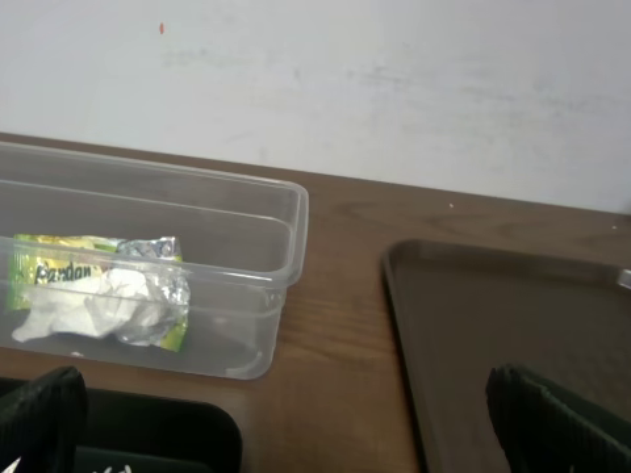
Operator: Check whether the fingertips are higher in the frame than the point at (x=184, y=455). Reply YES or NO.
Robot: YES
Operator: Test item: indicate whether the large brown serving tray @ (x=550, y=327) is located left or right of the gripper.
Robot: Right
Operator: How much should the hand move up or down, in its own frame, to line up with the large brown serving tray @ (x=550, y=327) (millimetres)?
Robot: Down 168 millimetres
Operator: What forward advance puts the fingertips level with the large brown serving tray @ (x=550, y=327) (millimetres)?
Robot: 235 millimetres
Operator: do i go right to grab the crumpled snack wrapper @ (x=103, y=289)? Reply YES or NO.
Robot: NO
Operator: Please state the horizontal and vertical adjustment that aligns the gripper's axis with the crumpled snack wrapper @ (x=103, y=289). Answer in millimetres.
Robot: Left 110 millimetres; down 66 millimetres
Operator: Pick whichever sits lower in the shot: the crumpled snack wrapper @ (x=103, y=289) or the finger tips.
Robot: The finger tips
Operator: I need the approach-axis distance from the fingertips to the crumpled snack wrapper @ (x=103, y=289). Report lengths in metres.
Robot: 0.141 metres
